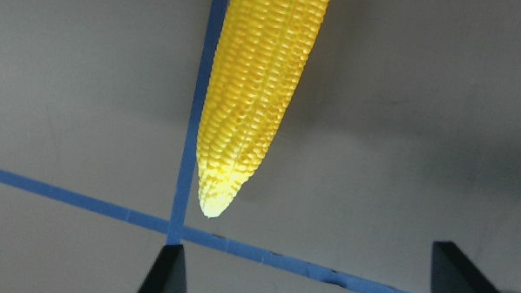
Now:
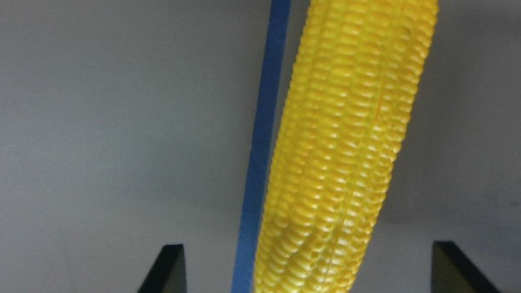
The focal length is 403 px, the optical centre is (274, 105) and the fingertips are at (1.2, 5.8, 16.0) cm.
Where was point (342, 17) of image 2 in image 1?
out of view
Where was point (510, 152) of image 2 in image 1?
[396, 63]
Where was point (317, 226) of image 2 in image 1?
[242, 100]
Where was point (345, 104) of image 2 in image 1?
[268, 11]
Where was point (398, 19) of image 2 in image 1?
out of view
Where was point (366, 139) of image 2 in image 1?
[281, 38]
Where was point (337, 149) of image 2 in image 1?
[259, 44]
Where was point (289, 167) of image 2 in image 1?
[225, 57]
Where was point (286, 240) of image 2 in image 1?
[219, 109]
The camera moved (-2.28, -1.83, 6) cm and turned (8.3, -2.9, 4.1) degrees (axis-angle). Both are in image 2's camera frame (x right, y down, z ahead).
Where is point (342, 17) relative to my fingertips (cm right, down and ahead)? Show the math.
Match in image 1: out of view, so can't triangulate
Estimated depth ≈ 16.0 cm
Right of the camera = (x - centre x) × depth / focal length = (342 - 274) × 16.0 / 403 = 2.7 cm
Down from the camera = (y - centre y) × depth / focal length = (17 - 105) × 16.0 / 403 = -3.5 cm
From the fingertips = (right, down, depth) - fingertips = (2.7, -3.5, 16.0) - (1.2, 5.8, 16.0) = (1.5, -9.3, 0.0) cm
Between the fingers? no
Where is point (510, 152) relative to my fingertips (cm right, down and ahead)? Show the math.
Match in image 1: (396, 63)
Lens distortion: small
Without the rotation = (396, 63) rotated by (-8.3, 2.9, -4.1) degrees = (417, 112)
Shift in x = 417 - 510 = -93 px
Pixels from centre = 417 - 274 = 143 px
Depth = (focal length × move right - pixels from centre × move ahead) / shift = (403 × (-2.28) - 143 × 6) / (-93) = (-918.84 - 858) / (-93) = -1776.84 / (-93) = 19.1 cm
Right of the camera = (x - centre x) × depth / focal length = (510 - 274) × 19.1 / 403 = 11.2 cm
Down from the camera = (y - centre y) × depth / focal length = (152 - 105) × 19.1 / 403 = 2.2 cm
From the fingertips = (right, down, depth) - fingertips = (11.2, 2.2, 19.1) - (1.2, 5.8, 16.0) = (10.0, -3.6, 3.1) cm
Between the fingers? no
